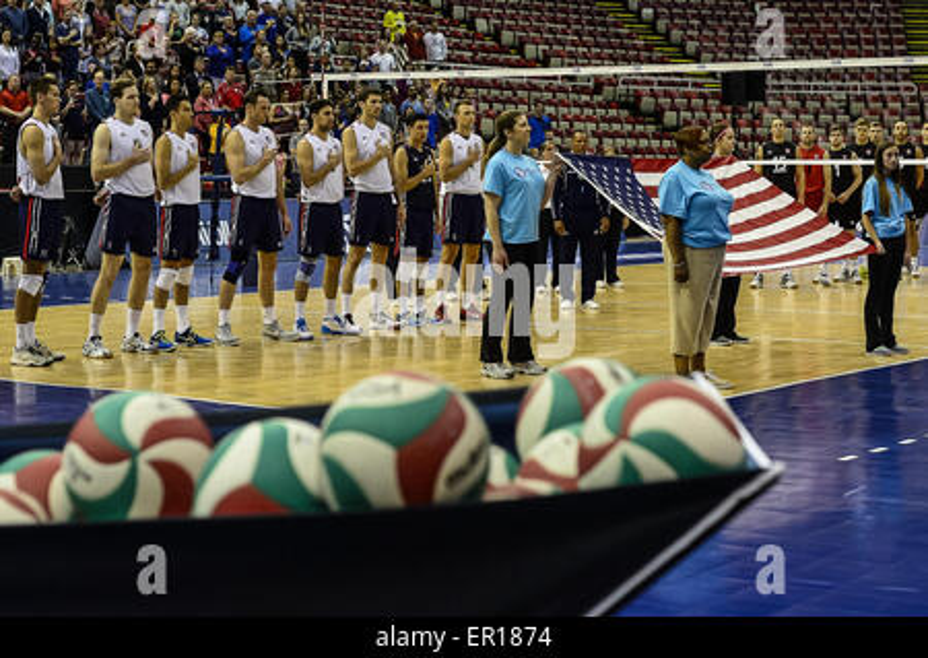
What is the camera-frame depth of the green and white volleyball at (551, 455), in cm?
289.8
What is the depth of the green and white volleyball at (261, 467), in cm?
270.3
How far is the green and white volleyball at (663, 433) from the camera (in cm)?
279.3
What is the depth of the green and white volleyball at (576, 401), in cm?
317.8
